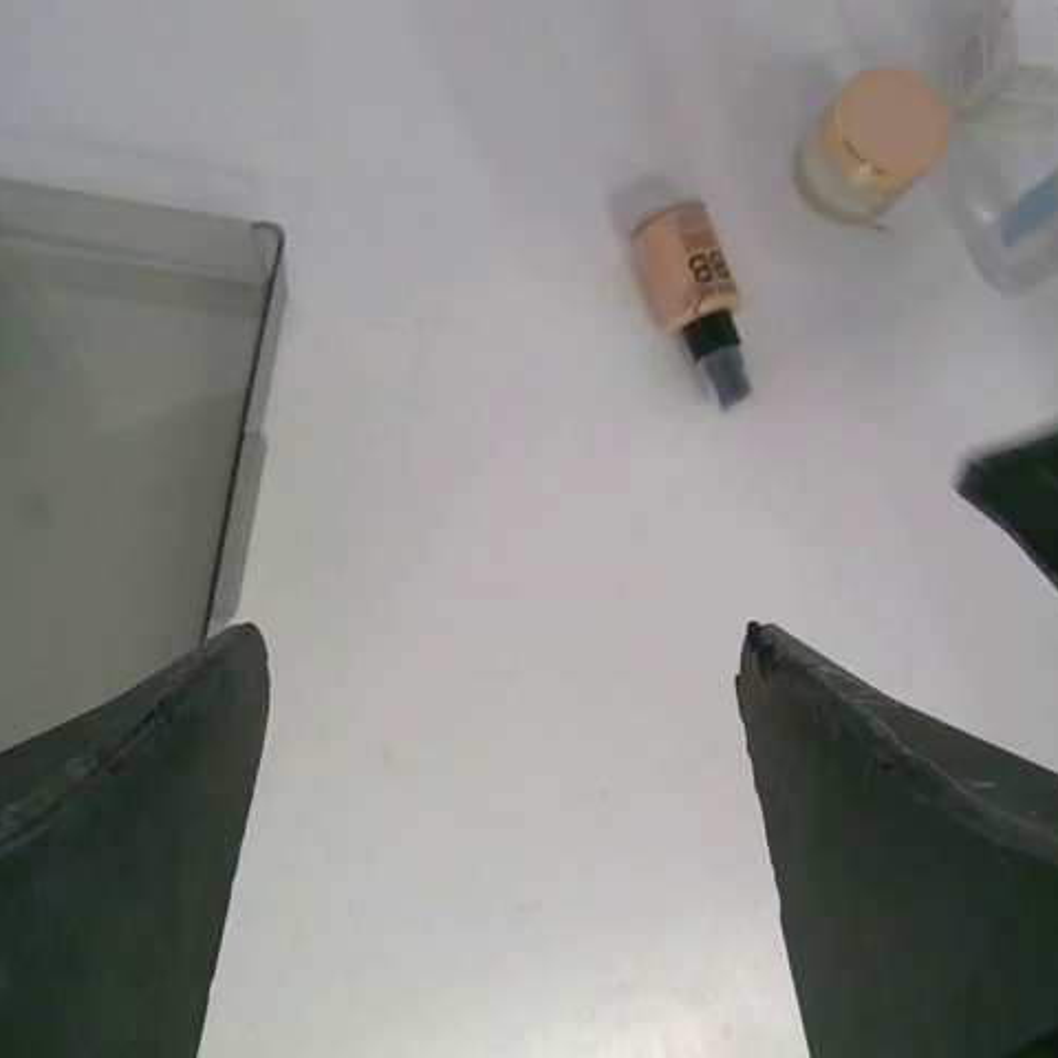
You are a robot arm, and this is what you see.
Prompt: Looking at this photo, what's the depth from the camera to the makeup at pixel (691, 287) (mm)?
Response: 410 mm

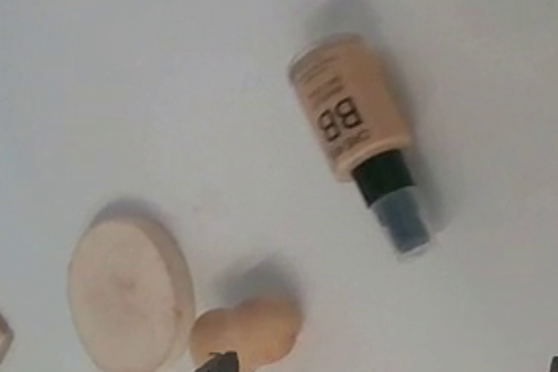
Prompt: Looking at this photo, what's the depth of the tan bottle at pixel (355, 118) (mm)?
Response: 341 mm

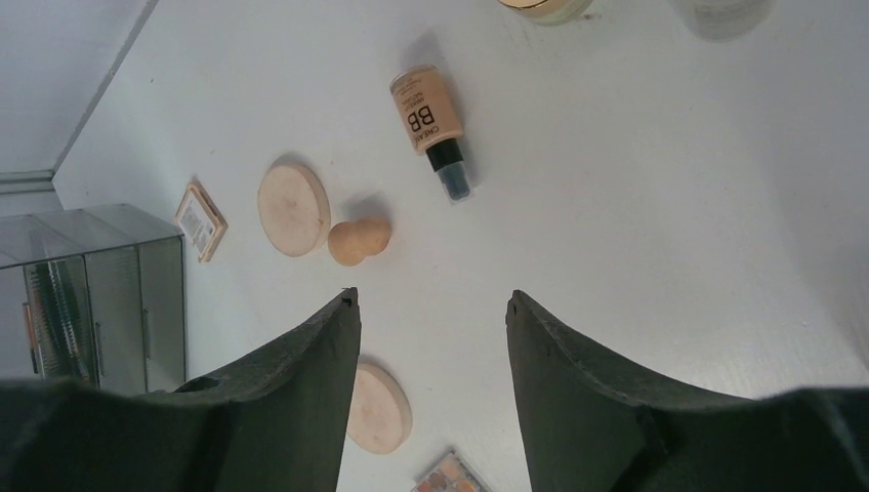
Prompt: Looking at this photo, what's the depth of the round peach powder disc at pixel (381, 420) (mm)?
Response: 413 mm

